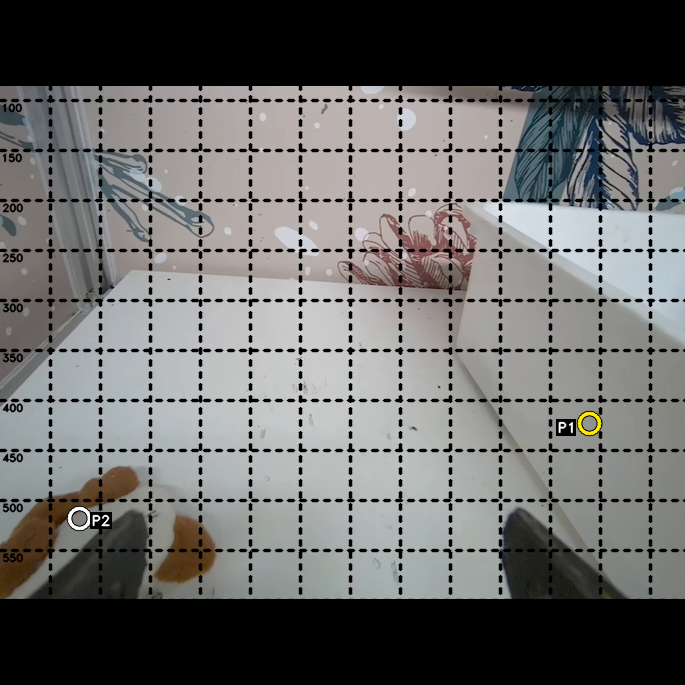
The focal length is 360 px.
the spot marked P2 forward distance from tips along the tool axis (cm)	5.9
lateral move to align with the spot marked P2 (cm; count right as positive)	-11.9
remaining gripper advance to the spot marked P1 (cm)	9.3
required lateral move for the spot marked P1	right
